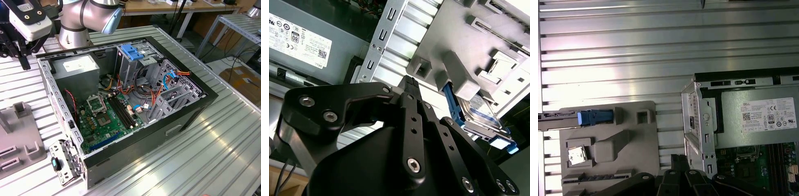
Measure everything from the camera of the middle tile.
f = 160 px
does the disk seen at (481, 111) sit further than 50 centimetres away from the lens
(yes/no)
no
Depth estimate for the point at (371, 17), please. A rough figure will do. Write numbers in words.
thirty centimetres
I want to know how far the grey holder seen at (452, 24) is from the camera. A rough figure will do. Write numbers in words.
thirty-one centimetres
The point at (327, 41) — depth? A rough figure will do. Write numbers in words.
nineteen centimetres
Estimate depth: the point at (481, 187). A rough figure will do. Write numbers in words.
eight centimetres
Say the depth of the point at (493, 55). A rough figure will do. Write numbers in words.
thirty-three centimetres
